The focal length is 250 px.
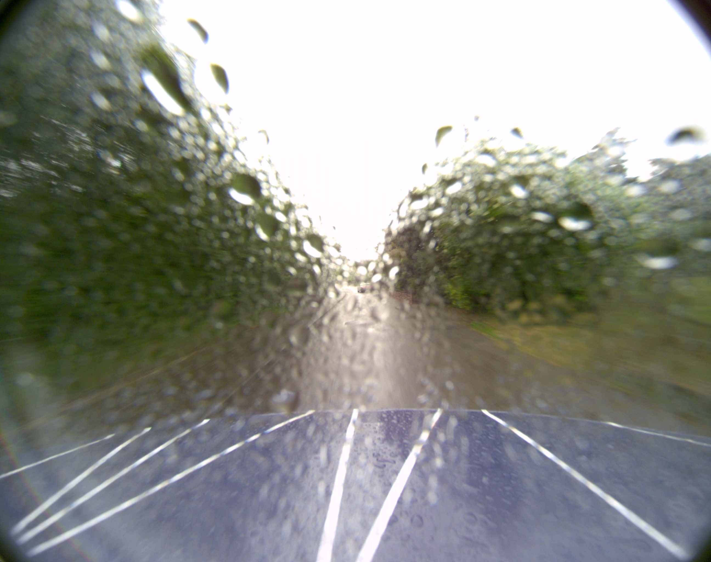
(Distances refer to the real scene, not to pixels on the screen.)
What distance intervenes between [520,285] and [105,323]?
9.21 meters

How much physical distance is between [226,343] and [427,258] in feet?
33.3

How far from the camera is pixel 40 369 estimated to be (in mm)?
3170

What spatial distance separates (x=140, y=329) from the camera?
4.10 metres

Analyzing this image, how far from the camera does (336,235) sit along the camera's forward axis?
20045 mm

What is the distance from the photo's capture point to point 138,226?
5738 millimetres

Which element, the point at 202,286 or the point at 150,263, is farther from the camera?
the point at 202,286

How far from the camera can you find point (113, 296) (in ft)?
13.0

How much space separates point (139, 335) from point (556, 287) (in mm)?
9502

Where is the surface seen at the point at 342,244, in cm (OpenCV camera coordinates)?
(-124, -349, 2211)

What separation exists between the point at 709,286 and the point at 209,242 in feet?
51.7

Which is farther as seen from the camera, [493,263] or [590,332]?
[493,263]

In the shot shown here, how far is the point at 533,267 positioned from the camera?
6.84 metres

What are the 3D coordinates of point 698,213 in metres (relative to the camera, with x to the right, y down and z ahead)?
(21.14, -4.35, 15.47)

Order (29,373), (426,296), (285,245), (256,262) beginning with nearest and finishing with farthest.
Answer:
1. (29,373)
2. (256,262)
3. (285,245)
4. (426,296)

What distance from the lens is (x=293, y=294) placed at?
14.2m

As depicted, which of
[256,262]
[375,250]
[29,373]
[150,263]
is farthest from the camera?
[375,250]

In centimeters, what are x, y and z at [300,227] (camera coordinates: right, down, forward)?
(-457, -457, 2014)

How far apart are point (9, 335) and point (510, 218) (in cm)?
859

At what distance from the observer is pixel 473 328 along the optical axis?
7.84m

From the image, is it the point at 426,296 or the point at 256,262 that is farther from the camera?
the point at 426,296

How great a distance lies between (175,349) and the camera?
4.83 metres

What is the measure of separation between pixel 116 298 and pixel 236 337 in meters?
3.48
